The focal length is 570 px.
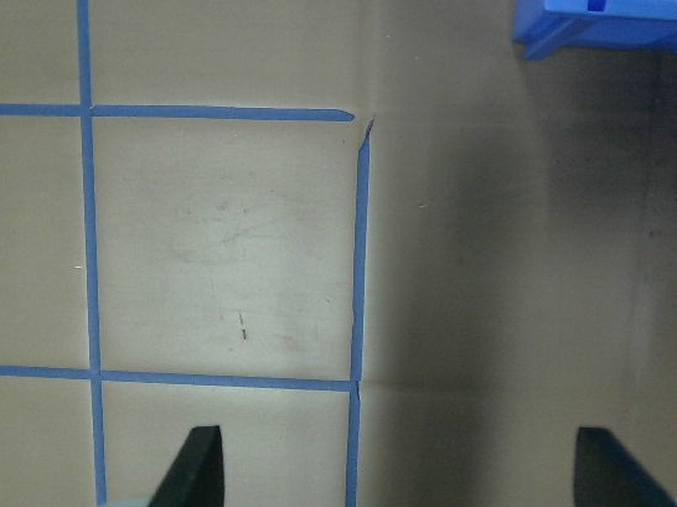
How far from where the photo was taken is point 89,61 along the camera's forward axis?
48.7 cm

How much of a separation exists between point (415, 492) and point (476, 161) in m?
0.301

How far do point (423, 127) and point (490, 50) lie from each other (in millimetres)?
81

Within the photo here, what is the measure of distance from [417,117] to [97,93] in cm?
27.2

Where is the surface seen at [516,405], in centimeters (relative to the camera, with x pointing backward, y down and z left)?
(-50.5, 13.5, -15.7)

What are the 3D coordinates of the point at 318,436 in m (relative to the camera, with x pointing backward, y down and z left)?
(-0.520, 0.167, 0.019)

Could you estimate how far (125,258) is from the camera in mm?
508

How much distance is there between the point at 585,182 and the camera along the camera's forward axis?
1.560 ft

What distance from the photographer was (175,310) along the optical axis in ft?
1.680

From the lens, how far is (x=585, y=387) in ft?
1.637

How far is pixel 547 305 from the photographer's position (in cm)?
49.1

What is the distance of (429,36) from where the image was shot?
18.39 inches

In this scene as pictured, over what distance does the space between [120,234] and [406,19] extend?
304mm

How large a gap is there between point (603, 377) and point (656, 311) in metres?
0.072

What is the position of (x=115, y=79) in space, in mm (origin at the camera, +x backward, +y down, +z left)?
(-488, -147, 189)

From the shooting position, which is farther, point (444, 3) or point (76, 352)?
point (76, 352)

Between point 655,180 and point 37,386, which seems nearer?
point 655,180

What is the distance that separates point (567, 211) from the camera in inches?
18.88

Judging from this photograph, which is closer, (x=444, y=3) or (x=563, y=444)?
(x=444, y=3)

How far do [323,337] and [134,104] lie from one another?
0.258 metres

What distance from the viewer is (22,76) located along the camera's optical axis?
0.492 m
